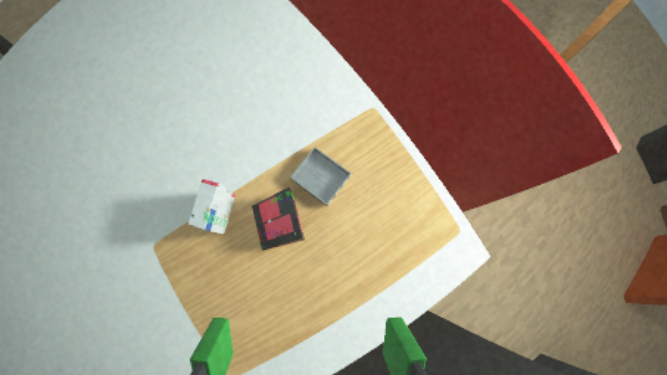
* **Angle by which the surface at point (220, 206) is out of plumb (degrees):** 0
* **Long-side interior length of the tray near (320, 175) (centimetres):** 6
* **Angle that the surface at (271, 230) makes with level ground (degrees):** 42
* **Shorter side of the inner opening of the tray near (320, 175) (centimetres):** 5
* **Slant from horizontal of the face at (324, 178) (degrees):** 0
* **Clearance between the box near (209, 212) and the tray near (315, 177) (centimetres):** 8
